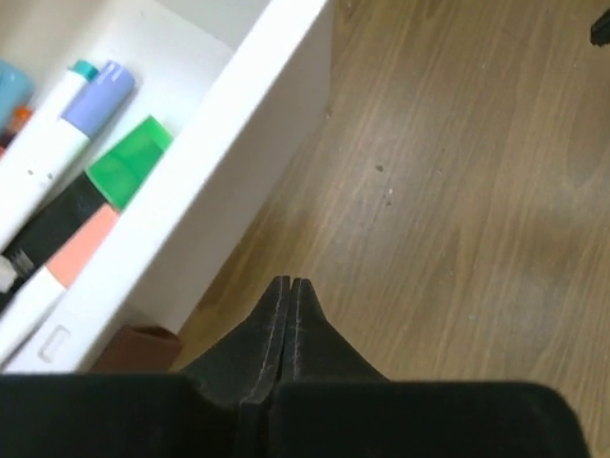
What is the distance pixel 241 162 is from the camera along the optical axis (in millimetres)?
148

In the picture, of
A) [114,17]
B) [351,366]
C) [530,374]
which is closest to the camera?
[351,366]

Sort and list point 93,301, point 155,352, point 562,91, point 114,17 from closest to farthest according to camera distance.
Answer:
point 93,301 < point 155,352 < point 114,17 < point 562,91

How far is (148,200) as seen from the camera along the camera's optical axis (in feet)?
0.423

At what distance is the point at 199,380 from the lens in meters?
0.076

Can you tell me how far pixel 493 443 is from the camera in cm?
3.1

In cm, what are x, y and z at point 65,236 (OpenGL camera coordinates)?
(-8.5, -0.3, -17.9)

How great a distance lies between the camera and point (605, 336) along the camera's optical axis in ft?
1.089

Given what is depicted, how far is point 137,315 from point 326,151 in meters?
0.246

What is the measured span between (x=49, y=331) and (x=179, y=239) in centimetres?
3.9

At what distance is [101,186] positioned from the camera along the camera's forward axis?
181mm

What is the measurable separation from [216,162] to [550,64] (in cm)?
33.4

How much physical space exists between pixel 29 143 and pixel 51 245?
0.132 ft

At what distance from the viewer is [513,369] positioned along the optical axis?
0.331 metres

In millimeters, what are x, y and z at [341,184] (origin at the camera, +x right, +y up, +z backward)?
(26, 32, -360)

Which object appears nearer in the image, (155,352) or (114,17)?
(155,352)

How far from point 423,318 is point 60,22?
0.269m

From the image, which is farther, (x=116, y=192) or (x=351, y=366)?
(x=116, y=192)

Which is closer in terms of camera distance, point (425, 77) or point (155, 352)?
point (155, 352)

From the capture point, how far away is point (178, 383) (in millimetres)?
38

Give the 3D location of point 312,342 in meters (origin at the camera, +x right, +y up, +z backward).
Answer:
(0.001, -0.022, -0.095)

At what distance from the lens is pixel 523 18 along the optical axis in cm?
37.7

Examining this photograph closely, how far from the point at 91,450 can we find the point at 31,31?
22.3cm
